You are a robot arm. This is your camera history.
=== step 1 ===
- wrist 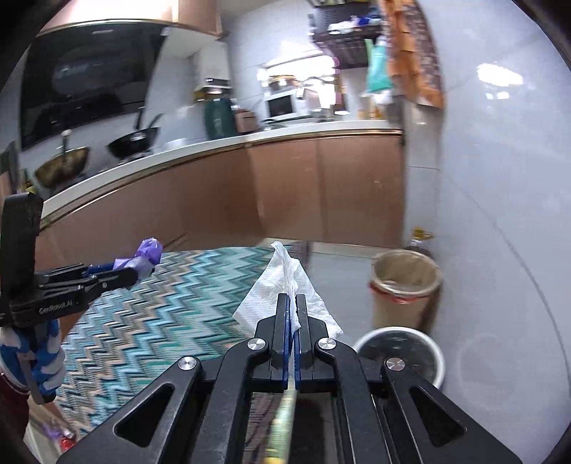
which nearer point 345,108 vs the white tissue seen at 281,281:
The white tissue seen at 281,281
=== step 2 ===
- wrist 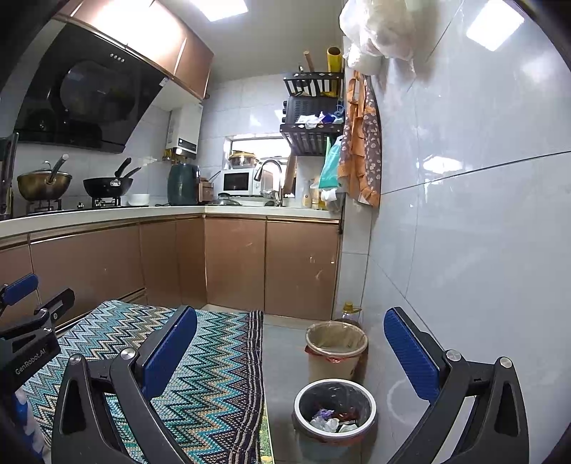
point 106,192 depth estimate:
799mm
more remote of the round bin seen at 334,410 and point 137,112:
Point 137,112
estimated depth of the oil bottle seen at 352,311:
1033mm
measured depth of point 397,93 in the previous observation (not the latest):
613mm
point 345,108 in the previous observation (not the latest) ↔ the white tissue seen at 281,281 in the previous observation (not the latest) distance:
1653mm
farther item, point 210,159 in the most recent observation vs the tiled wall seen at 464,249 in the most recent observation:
Point 210,159 in the most recent observation
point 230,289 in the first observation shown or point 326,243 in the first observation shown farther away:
Point 326,243 in the first observation shown
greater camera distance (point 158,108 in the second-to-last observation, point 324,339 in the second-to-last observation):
Point 158,108 in the second-to-last observation
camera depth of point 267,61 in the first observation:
1396mm
